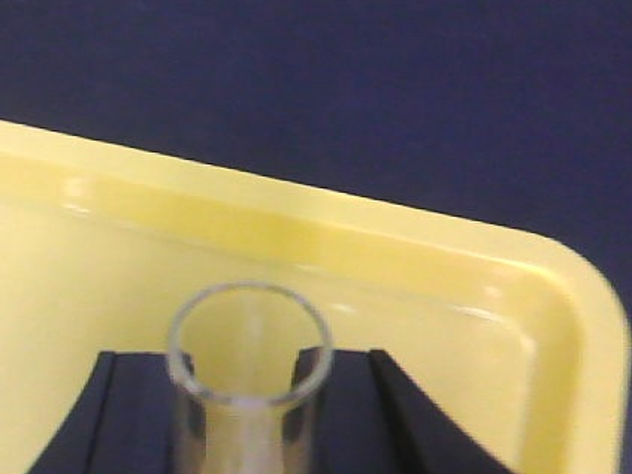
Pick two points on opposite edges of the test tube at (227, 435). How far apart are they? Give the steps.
Physical size ~ 1.7 cm
Endpoints: (174, 435), (311, 435)
Size in the image = 311 - 174 = 137 px
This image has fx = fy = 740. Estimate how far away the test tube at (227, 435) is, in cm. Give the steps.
Depth = focal length * physical size / size in the image = 740 * 1.7 / 137 = 9.2 cm
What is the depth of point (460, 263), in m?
0.262
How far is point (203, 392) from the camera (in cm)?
9.7
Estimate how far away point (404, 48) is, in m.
0.338
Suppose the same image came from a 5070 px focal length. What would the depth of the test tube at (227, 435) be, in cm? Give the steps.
Depth = focal length * physical size / size in the image = 5070 * 1.7 / 137 = 62.9 cm
